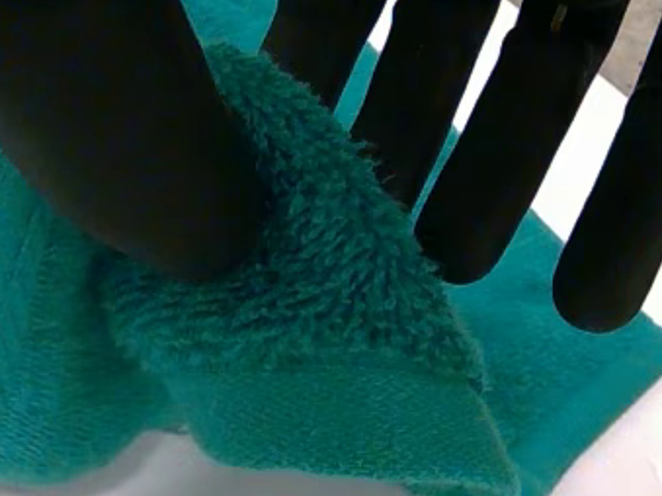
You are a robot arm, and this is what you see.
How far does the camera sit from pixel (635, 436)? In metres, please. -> Around 0.264 m.
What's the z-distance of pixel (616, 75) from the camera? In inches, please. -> Around 23.6 in.
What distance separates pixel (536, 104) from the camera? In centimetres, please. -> Around 12.9 cm.
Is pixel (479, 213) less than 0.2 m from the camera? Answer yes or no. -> Yes.
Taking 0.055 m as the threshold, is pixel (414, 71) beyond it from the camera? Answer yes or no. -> Yes.
